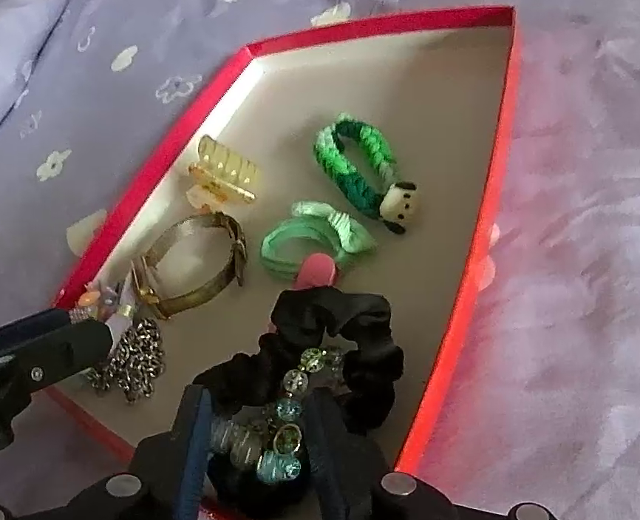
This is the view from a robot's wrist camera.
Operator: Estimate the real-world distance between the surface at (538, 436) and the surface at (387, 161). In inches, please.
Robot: roughly 5.4 inches
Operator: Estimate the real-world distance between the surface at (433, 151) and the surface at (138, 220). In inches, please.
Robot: roughly 7.0 inches
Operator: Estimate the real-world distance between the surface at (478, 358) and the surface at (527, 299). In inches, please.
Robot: roughly 1.1 inches
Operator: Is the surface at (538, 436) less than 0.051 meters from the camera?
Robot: nope
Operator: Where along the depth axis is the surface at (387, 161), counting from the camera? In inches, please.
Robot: roughly 8.2 inches
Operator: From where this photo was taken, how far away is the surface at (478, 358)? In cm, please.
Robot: roughly 14.6 centimeters
